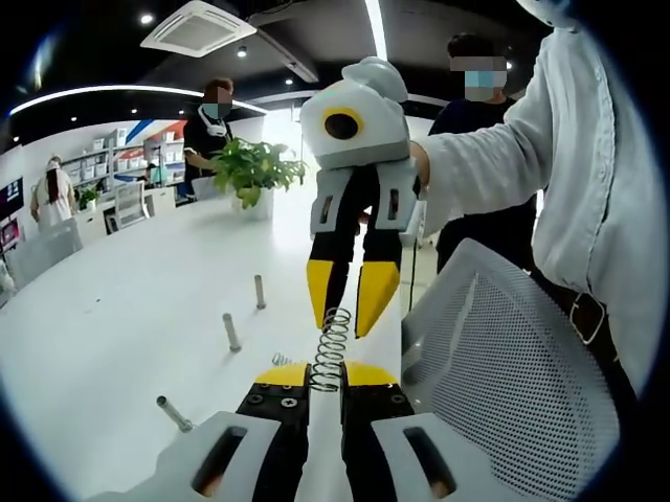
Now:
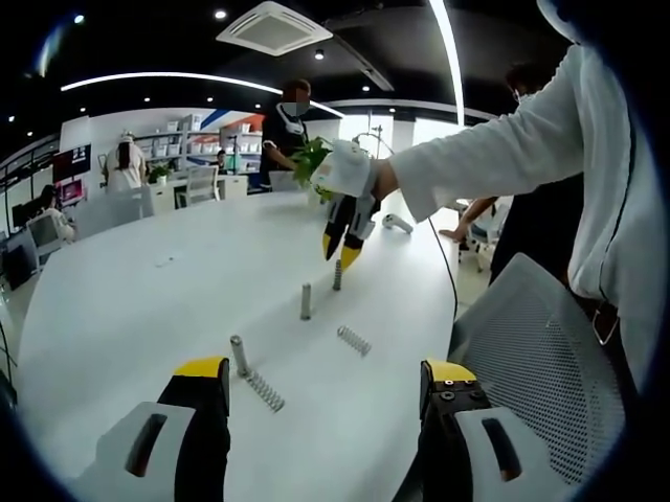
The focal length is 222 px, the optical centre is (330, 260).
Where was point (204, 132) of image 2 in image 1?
[129, 146]
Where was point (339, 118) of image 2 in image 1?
[263, 115]
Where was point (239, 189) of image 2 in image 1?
[167, 203]
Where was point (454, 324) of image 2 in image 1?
[403, 322]
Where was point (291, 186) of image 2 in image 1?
[214, 193]
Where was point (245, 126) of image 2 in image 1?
[169, 134]
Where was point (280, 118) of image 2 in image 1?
[201, 122]
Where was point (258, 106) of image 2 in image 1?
[181, 112]
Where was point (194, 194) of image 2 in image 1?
[123, 214]
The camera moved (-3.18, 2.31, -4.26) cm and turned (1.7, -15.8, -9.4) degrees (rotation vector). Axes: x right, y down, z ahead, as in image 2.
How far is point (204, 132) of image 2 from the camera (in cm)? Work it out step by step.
Match in image 1: (129, 146)
Lens distortion: too large to triangulate
Depth ~ 406.3 cm
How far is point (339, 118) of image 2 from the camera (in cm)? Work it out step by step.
Match in image 1: (263, 115)
Lens distortion: too large to triangulate
Depth ~ 494.5 cm
